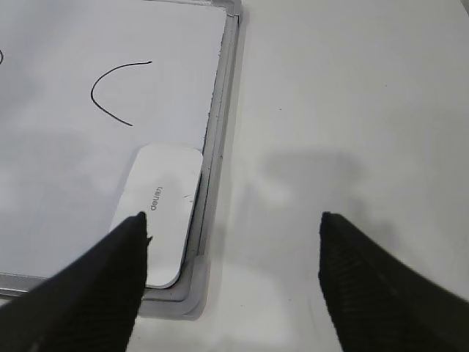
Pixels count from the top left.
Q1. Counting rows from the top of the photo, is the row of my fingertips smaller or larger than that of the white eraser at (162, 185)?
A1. larger

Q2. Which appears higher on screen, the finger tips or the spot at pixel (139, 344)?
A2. the finger tips

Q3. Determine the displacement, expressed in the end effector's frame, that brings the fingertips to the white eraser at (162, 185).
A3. left: 2.4 in; down: 3.1 in; forward: 7.4 in

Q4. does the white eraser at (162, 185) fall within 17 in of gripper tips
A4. yes

